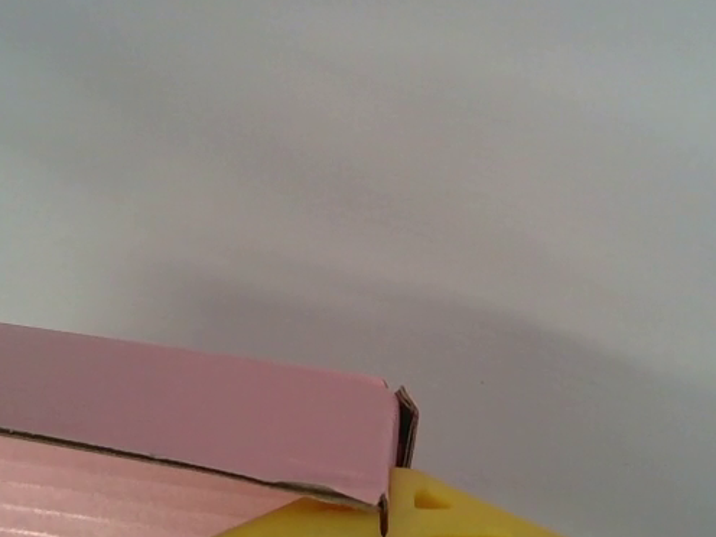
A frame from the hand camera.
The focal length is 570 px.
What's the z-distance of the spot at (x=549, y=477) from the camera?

18.1cm.

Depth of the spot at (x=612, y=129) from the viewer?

23.9cm.

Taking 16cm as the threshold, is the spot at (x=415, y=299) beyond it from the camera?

Yes.

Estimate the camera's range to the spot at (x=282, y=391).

8.5cm.

